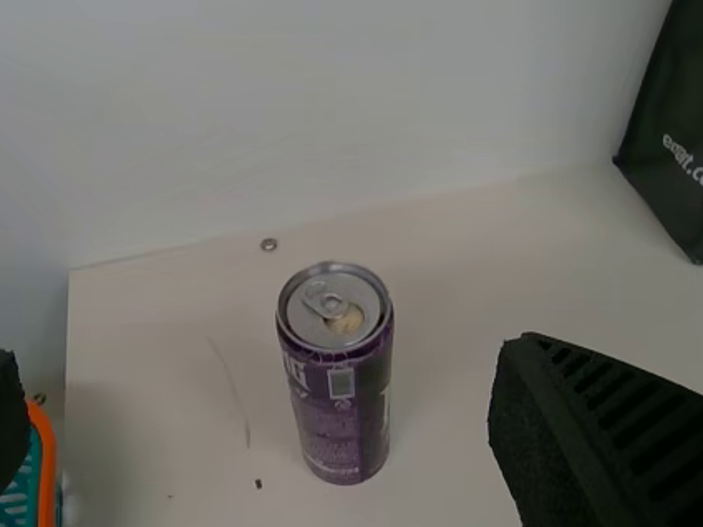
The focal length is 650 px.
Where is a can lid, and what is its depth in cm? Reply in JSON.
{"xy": [334, 309], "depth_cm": 30.9}
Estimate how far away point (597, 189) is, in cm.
54.7
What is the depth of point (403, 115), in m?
0.488
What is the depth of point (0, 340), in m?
0.585
